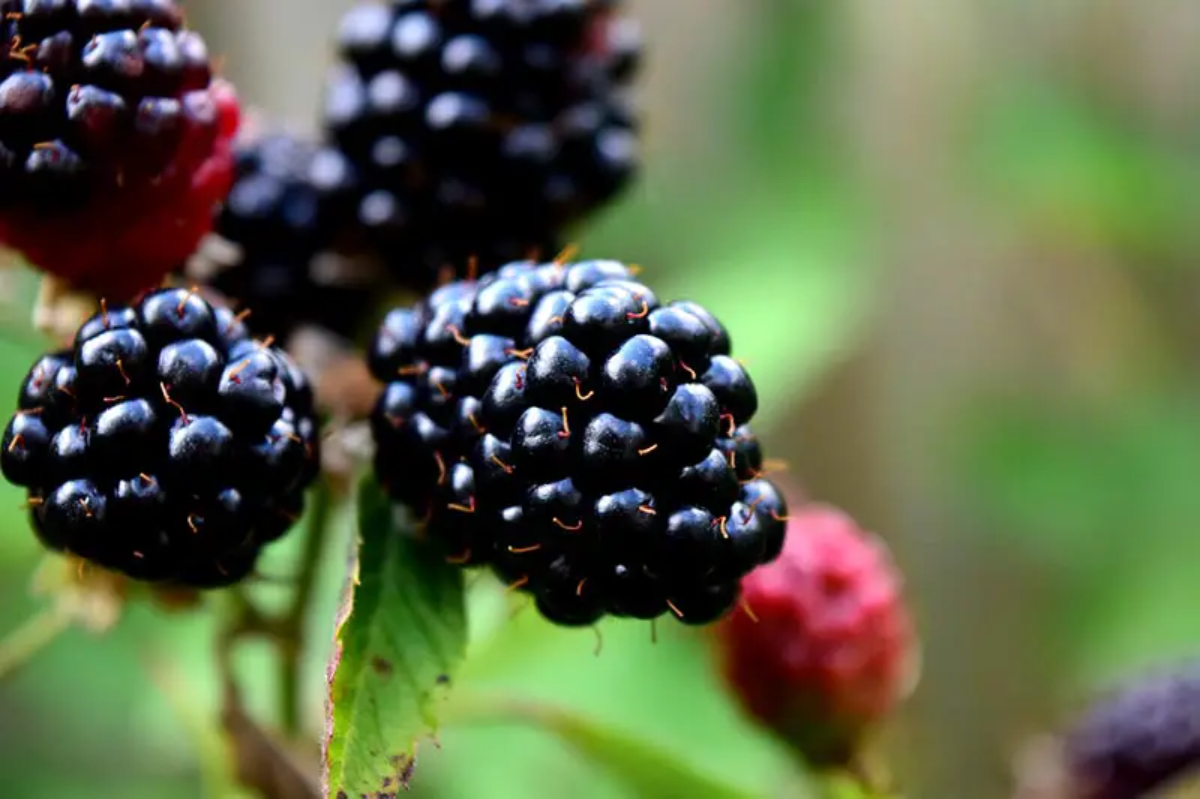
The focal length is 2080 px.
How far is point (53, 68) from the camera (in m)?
0.113
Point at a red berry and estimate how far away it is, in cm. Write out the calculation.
Location: (819, 636)
Opposite edges: (810, 759), (831, 507)
Apparent size = √((831 − 810)² + (759 − 507)²) = 253 px
Actual size ≈ 1.8 cm
Depth = focal length × actual size ÷ apparent size = 2080 × 1.8 ÷ 253 = 14.8 cm
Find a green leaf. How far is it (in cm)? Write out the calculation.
Location: (390, 652)
Opposite edges: (369, 793), (408, 517)
Apparent size = √((408 − 369)² + (793 − 517)²) = 279 px
Actual size ≈ 1.5 cm
Depth = focal length × actual size ÷ apparent size = 2080 × 1.5 ÷ 279 = 11.2 cm
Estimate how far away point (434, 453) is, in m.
0.112
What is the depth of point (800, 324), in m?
0.186
